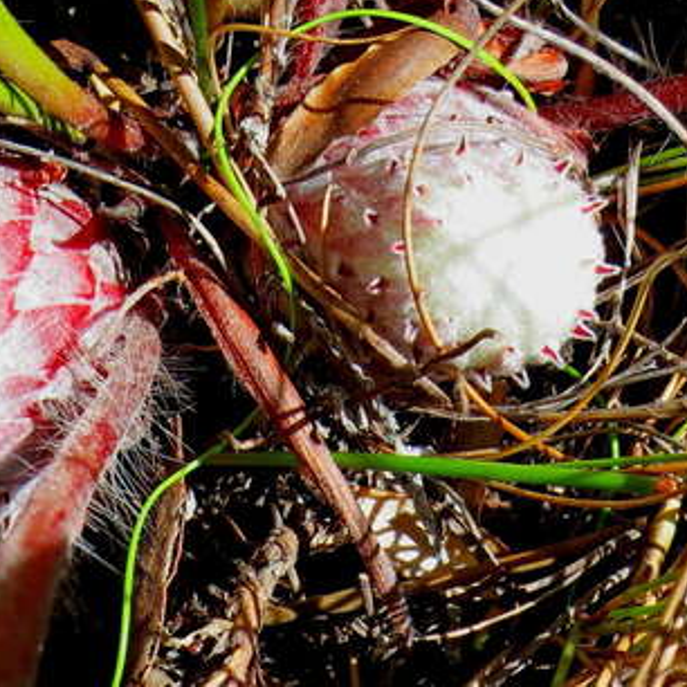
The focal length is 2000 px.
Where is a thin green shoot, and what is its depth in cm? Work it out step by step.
Location: (454, 470)
Endpoints: (212, 456), (656, 483)
Size in pixels = sqrt((656 - 212)**2 + (483 - 456)**2) = 445 px
Physical size ~ 3.0 cm
Depth = focal length * physical size / size in pixels = 2000 * 3.0 / 445 = 13.5 cm
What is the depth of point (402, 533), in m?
0.15
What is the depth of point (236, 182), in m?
0.14
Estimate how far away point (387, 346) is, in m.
0.13
